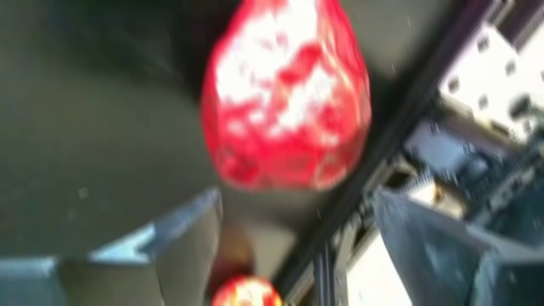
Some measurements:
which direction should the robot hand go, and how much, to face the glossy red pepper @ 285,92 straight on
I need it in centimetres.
left: 1; up: 4
